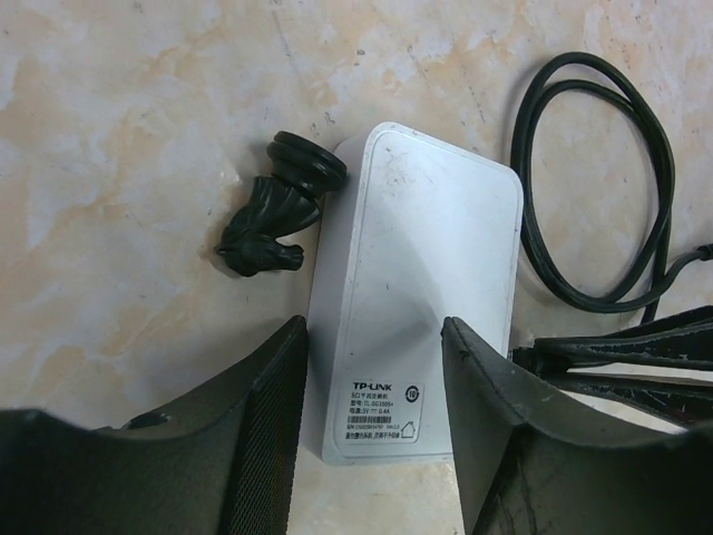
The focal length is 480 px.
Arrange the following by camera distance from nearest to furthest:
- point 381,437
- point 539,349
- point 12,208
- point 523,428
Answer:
point 523,428 < point 12,208 < point 381,437 < point 539,349

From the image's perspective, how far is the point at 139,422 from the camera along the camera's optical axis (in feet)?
0.247

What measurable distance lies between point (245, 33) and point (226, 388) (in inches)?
4.30

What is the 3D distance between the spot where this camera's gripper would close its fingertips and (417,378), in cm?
2.0

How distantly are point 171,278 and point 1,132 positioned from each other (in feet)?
0.169

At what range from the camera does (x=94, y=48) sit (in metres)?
0.127

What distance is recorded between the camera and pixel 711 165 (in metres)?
0.300

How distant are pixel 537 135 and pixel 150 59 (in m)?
0.160

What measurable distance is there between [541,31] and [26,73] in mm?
202

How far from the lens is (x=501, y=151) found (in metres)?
0.202

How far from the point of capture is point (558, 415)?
7.4cm

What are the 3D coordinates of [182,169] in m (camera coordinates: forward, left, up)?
(0.137, 0.049, 0.027)

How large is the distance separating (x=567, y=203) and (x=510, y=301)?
82mm

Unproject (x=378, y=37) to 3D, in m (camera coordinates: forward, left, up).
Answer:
(0.171, -0.008, 0.082)

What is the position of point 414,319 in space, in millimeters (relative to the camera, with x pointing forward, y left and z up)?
(149, -18, -16)

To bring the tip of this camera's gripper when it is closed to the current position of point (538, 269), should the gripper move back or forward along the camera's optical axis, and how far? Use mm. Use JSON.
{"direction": "forward", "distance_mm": 57}

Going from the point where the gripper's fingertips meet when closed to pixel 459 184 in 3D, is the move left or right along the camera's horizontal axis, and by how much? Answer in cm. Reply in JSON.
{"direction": "right", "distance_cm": 2.8}

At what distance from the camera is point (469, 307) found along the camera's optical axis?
16.0 centimetres

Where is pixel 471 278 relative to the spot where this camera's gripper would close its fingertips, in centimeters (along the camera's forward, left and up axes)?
(1.2, -3.3, 1.6)

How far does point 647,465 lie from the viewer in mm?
42

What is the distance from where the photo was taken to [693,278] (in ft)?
0.937

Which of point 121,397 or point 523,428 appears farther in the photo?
point 121,397

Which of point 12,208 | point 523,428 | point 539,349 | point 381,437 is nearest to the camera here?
point 523,428

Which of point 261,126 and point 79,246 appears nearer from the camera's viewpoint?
point 79,246

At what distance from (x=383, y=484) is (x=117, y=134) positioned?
0.458 feet

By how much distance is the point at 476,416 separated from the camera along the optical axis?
9.7 cm

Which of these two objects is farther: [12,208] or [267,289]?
[267,289]
